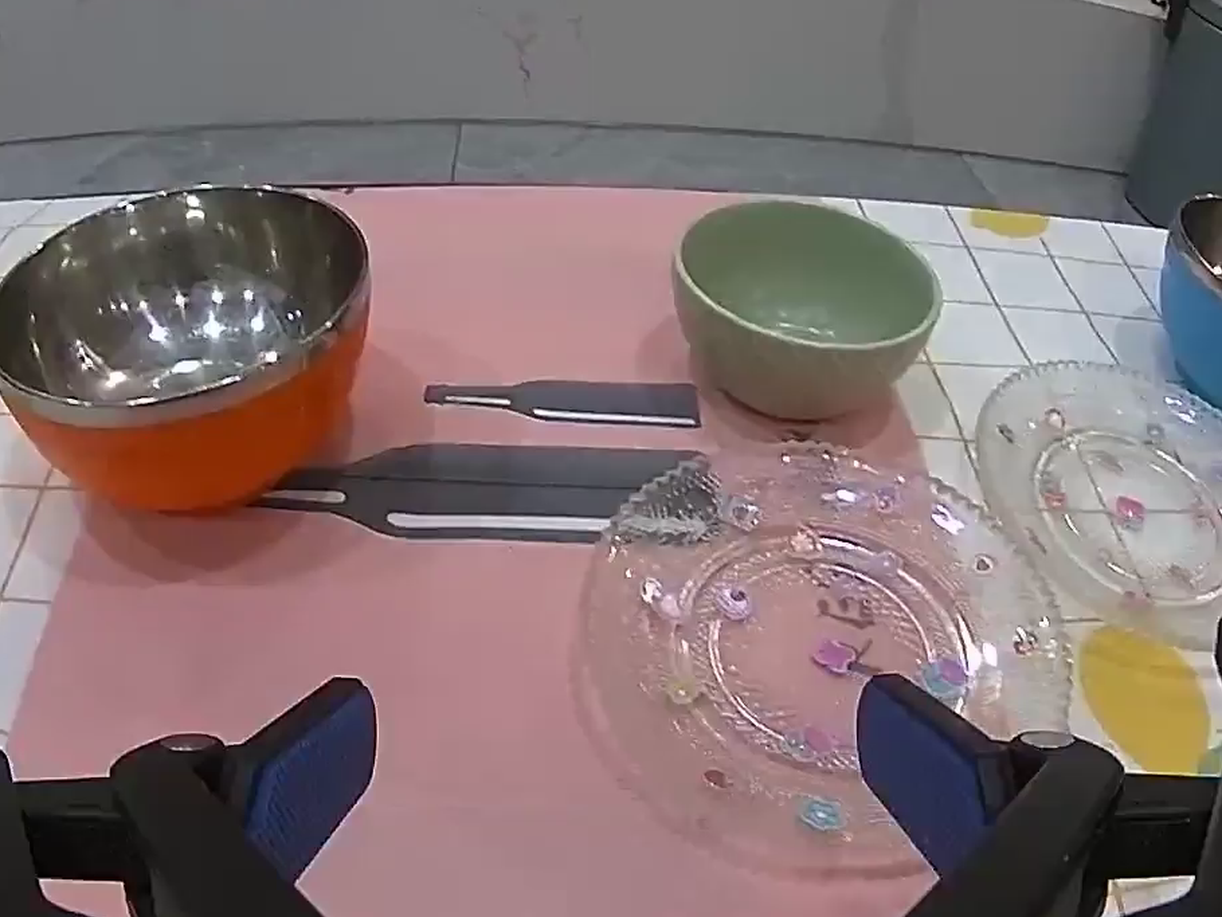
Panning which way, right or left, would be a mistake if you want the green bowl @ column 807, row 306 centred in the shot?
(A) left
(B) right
(A) left

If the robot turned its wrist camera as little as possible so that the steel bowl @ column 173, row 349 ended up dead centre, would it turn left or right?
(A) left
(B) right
(A) left

